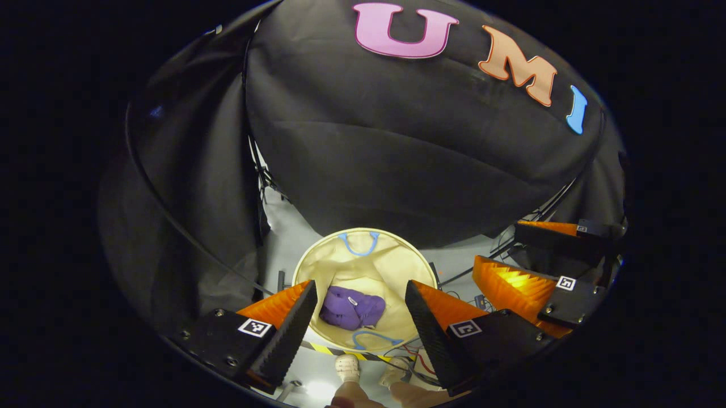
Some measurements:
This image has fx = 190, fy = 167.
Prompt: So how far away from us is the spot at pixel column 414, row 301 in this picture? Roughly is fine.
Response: Roughly 13 cm

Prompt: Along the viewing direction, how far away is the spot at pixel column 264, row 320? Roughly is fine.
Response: Roughly 8 cm

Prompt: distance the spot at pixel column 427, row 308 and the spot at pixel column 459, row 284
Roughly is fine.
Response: Roughly 73 cm

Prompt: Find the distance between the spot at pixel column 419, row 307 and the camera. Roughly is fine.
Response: Roughly 11 cm

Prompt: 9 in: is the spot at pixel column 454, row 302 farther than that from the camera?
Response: No

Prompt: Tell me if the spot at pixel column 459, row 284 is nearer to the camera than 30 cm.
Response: No

